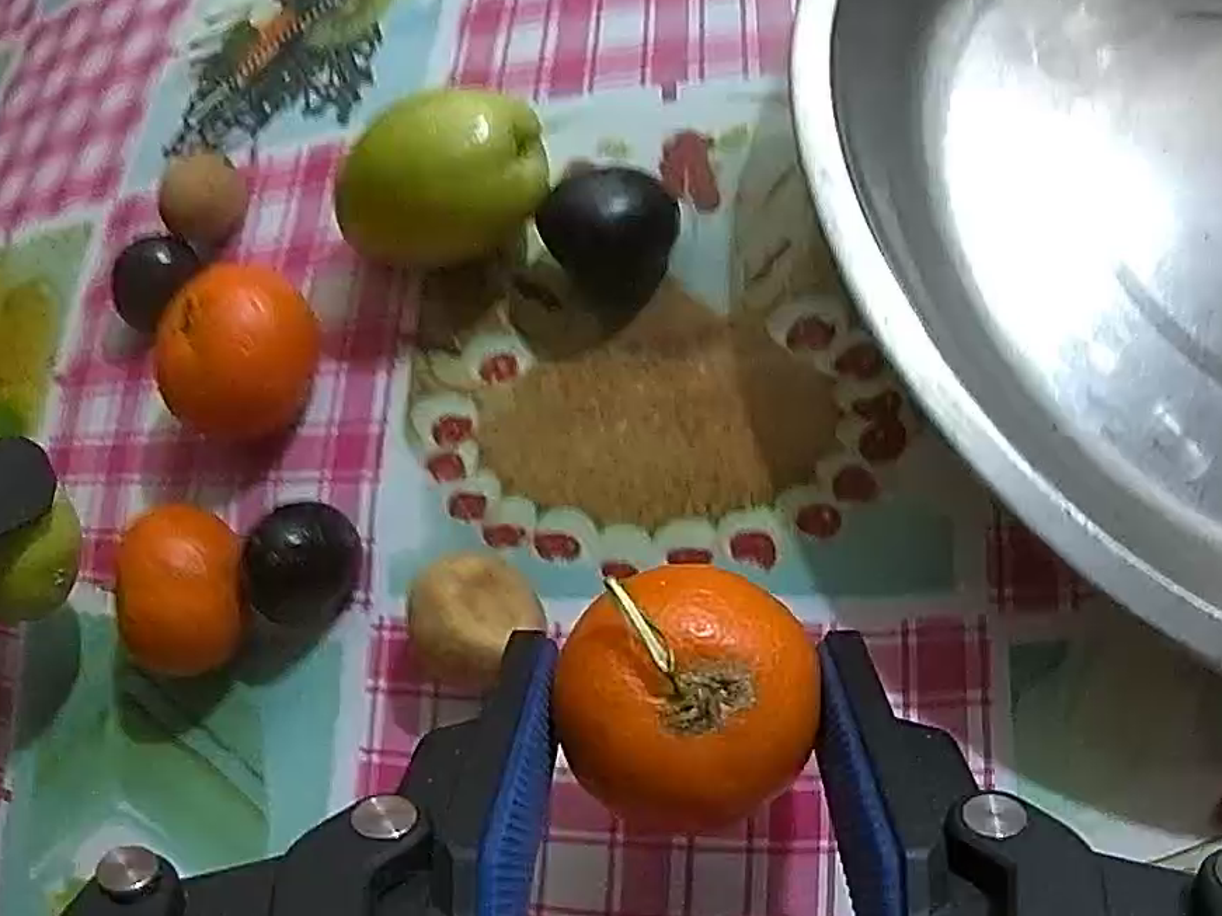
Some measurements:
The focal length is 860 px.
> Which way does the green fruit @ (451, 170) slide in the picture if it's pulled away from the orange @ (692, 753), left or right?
Left.
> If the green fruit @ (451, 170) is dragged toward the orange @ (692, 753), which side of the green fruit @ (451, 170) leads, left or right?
Right.
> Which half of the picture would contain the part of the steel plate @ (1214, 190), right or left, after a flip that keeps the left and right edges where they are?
Right.
